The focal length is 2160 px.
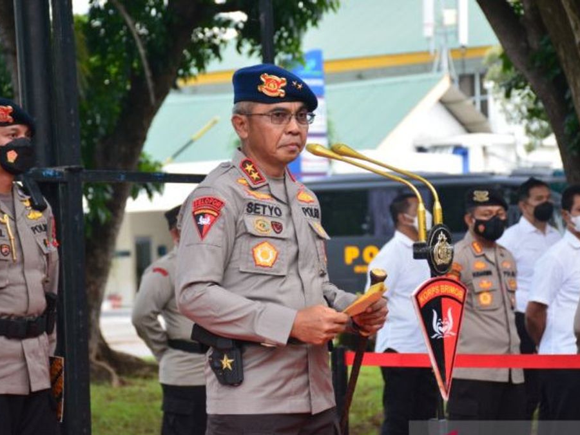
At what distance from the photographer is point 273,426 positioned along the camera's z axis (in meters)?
6.94

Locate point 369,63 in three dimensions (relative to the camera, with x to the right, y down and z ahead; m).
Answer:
(2.63, -5.10, 71.59)

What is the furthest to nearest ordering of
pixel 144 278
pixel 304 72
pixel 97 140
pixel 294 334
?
pixel 304 72, pixel 97 140, pixel 144 278, pixel 294 334

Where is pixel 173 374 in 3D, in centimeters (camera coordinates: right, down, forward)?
(-67, 90, 1244)

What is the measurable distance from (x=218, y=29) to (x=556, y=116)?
6.30 meters

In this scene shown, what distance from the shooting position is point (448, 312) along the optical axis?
834 centimetres

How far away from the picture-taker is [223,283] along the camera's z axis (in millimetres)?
7004

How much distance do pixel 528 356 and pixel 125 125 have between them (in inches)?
418

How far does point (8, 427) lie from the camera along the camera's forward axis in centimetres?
831

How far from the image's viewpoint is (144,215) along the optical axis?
6796cm

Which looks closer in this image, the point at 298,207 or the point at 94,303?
the point at 298,207

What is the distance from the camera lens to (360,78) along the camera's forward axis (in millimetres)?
72840

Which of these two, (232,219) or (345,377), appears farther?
(345,377)

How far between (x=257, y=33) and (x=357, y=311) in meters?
14.4

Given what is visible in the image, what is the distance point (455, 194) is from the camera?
127 feet

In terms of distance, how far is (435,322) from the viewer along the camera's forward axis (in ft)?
27.3

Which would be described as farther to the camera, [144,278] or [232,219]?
[144,278]

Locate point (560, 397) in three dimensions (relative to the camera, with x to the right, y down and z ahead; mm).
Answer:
(1682, 1119, 13462)

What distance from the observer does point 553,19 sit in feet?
48.6

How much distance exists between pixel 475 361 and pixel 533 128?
4158 centimetres

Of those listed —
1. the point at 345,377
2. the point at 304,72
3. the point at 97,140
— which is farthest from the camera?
the point at 304,72

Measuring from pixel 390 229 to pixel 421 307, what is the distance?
32582 millimetres

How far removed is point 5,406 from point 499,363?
4227 millimetres
